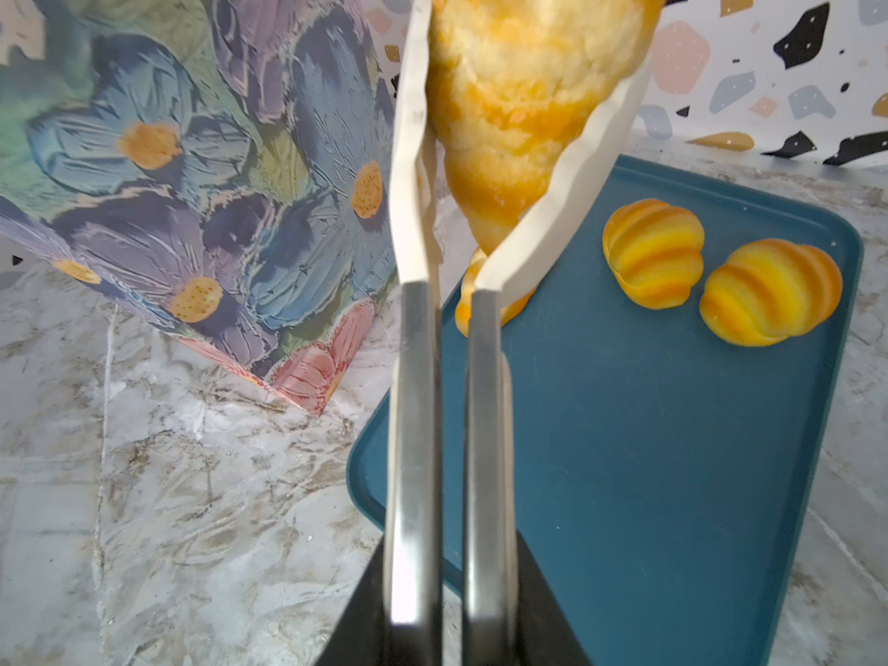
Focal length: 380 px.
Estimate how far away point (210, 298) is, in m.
0.197
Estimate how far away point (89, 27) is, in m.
0.119
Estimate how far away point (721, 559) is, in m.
0.228
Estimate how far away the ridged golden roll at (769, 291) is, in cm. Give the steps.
Physical size: about 6.6 cm
Opposite edges: (754, 242), (785, 338)
Size in the image = sqrt((785 - 754)^2 + (338 - 242)^2) = 101 px
Depth = focal length * physical size / size in the image = 380 * 6.6 / 101 = 24.8 cm
